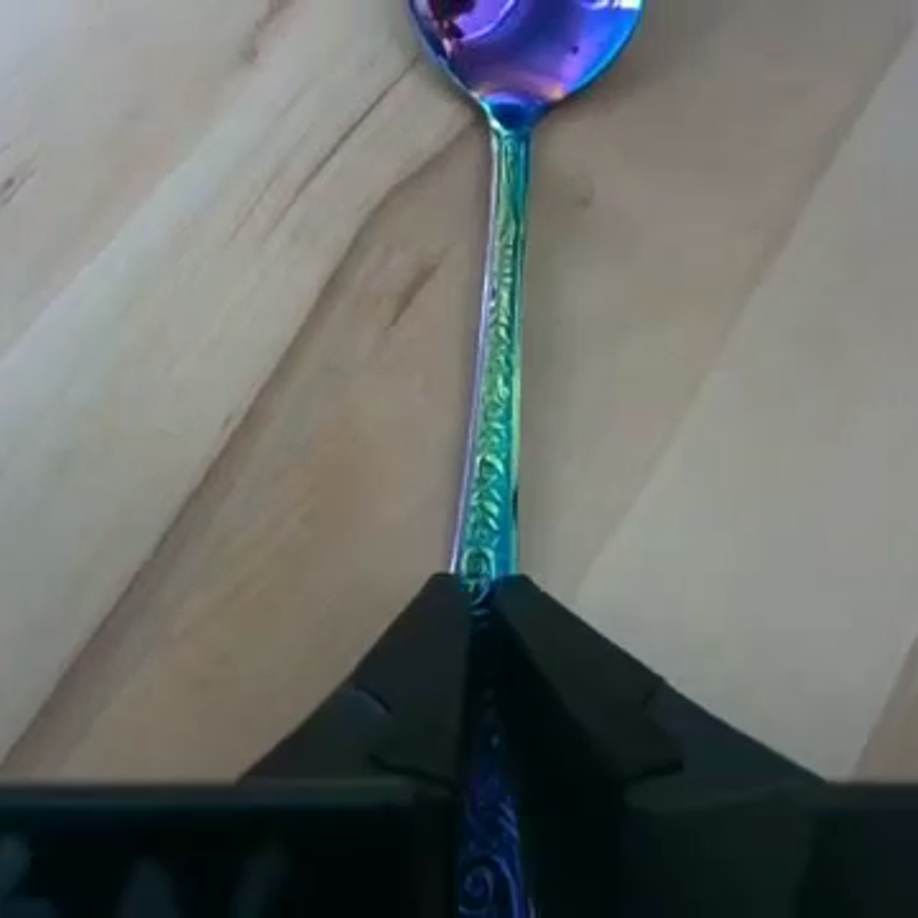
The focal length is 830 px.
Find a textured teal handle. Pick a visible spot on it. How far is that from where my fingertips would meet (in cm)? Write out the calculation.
Where the fingertips would meet: pixel (481, 611), depth ≈ 11.0 cm
Textured teal handle: pixel (485, 526), depth ≈ 9.7 cm
Ahead = object depth − fingertip depth = 9.7 − 11.0 = -1.3 cm
Right of the fingertips ≈ -0.1 cm
Down from the fingertips ≈ -1.2 cm
Distance = √(ahead² + right² + down²) = √((-1.3)² + (-0.1)² + (-1.2)²) = 1.8 cm
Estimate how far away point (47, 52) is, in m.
0.108
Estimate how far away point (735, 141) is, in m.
0.111
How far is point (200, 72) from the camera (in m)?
0.109
